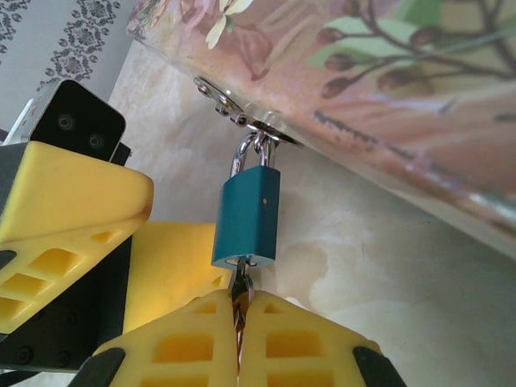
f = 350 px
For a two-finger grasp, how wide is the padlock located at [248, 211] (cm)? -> 1.7 centimetres
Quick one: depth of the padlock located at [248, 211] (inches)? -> 3.6 inches
